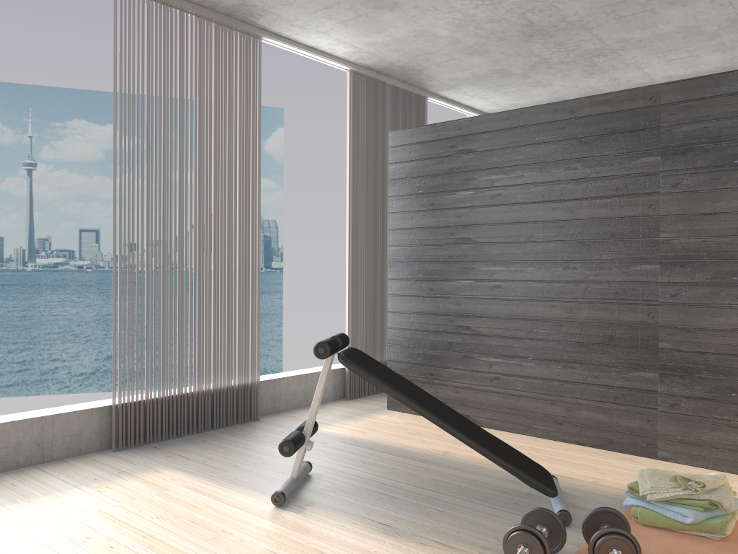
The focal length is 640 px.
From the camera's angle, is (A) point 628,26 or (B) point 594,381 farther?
(A) point 628,26

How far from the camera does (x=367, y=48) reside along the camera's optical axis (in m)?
4.88

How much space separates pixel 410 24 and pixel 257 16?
104cm

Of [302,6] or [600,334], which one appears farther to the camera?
[302,6]

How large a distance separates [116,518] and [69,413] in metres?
1.10

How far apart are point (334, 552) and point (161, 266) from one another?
7.26ft

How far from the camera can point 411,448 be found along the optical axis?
3860mm

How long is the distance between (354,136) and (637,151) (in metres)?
2.36

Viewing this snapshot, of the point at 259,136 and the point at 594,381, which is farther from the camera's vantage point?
the point at 259,136

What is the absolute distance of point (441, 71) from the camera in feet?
17.8

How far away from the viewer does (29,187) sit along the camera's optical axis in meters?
30.2

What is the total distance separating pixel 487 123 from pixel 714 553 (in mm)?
2894

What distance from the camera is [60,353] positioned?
1208 inches

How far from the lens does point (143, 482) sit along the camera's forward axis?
3.21 meters

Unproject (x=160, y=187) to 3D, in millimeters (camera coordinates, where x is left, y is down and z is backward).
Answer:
(1289, -554, -3949)

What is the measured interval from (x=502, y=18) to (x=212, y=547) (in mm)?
3639

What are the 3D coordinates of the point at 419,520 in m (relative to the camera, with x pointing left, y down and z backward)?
(-0.21, 1.04, -2.74)

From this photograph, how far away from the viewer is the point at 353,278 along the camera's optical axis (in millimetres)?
5326

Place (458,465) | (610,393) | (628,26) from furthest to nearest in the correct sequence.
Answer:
(628,26)
(610,393)
(458,465)

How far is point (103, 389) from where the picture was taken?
103 feet

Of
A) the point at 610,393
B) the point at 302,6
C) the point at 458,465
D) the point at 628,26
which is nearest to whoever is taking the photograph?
the point at 458,465

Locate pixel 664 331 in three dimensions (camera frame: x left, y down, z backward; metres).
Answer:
(-1.68, 0.31, -3.62)

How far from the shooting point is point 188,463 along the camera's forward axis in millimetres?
3529
